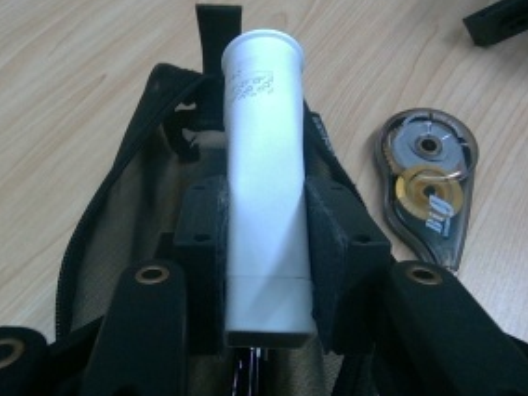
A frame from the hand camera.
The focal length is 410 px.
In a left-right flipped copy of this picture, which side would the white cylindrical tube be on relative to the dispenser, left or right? right
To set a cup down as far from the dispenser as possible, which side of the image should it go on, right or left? left
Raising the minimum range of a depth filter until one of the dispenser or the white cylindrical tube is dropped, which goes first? the white cylindrical tube
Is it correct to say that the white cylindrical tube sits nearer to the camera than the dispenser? yes
